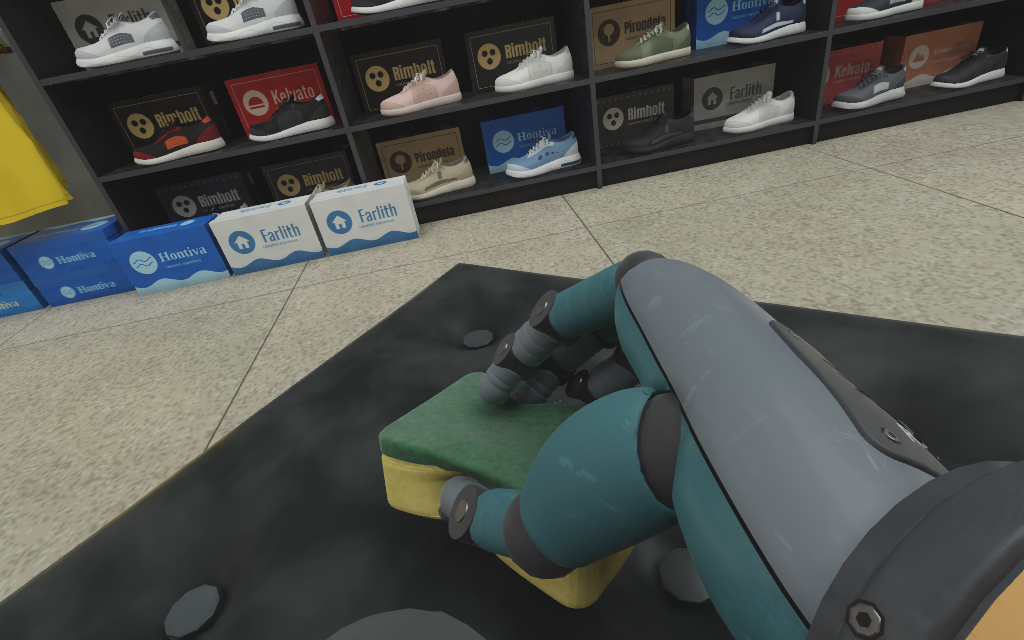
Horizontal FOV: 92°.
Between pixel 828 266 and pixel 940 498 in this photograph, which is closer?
pixel 940 498

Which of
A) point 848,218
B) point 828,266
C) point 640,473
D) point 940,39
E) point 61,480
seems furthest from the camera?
point 940,39

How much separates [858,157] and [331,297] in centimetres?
183.6

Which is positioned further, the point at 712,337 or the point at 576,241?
the point at 576,241

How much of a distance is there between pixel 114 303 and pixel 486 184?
138.2cm

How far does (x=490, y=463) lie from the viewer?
0.169m

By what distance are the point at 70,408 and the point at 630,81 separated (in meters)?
2.127

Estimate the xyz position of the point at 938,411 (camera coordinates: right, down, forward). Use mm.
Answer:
(207, 44, 241)

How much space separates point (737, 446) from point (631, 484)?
23 mm

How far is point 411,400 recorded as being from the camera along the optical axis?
0.985ft

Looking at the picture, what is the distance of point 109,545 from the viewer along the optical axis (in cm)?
24.3

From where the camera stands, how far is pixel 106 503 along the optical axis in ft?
2.950

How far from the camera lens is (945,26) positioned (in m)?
2.000

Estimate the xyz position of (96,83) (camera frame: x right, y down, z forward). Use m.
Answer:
(-1.464, -0.833, 1.751)

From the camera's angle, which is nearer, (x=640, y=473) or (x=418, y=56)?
(x=640, y=473)

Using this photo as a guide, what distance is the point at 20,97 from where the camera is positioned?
180.1 centimetres

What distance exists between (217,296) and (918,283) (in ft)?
6.307

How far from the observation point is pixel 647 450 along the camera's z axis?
9.4 centimetres

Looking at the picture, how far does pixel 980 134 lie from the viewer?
1726mm

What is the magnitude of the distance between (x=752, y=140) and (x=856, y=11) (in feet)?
1.701

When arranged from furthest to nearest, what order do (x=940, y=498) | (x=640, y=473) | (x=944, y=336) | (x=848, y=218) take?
(x=848, y=218), (x=944, y=336), (x=640, y=473), (x=940, y=498)

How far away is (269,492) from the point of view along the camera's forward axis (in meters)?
0.256

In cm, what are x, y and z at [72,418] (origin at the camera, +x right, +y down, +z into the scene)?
(-102.4, 22.9, 115.7)
